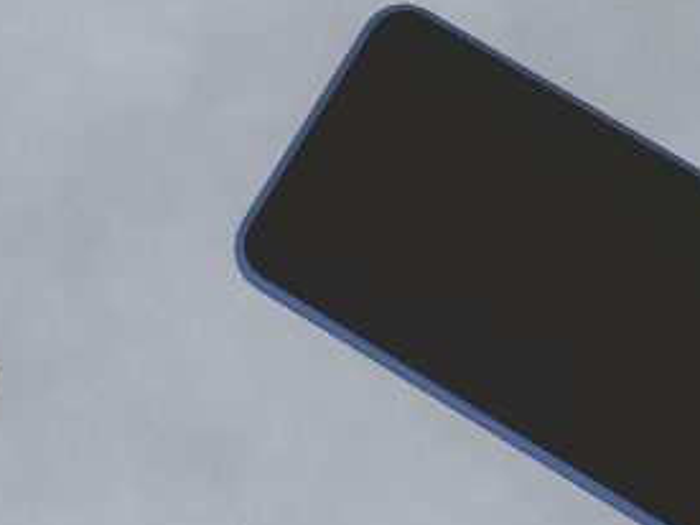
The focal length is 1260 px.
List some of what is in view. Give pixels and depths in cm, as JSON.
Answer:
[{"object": "phone", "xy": [609, 309], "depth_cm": 27.8}]

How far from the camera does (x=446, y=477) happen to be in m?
0.278

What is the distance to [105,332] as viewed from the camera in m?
0.277

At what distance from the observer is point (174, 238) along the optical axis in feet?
0.922

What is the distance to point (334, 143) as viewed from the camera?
27.9cm

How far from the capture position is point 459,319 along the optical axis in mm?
275

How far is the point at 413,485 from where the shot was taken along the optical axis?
0.277 m

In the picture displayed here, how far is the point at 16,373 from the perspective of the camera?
0.898ft

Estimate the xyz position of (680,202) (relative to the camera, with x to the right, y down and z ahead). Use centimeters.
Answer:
(7.2, -1.3, 28.3)

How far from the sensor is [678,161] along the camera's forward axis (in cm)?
28.4
